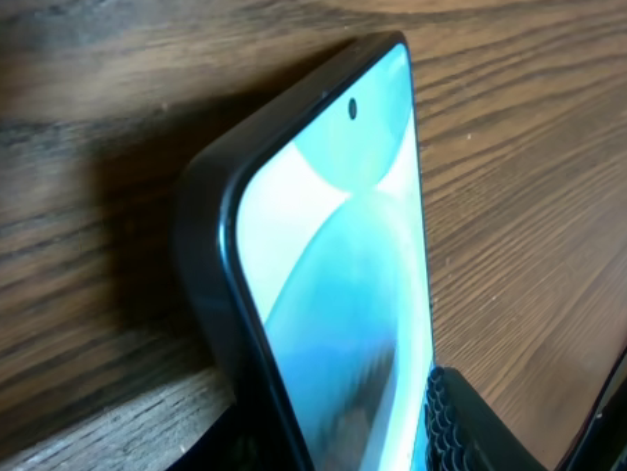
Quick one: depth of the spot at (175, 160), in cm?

Roughly 8.1 cm from the viewpoint.

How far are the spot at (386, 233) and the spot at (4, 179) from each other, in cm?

About 6.4 cm.

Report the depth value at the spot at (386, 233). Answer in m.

Around 0.090 m.

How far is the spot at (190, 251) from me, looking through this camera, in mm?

The depth is 63 mm.

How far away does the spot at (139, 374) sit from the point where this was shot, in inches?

It's roughly 3.6 in from the lens.

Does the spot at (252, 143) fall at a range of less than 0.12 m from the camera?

yep

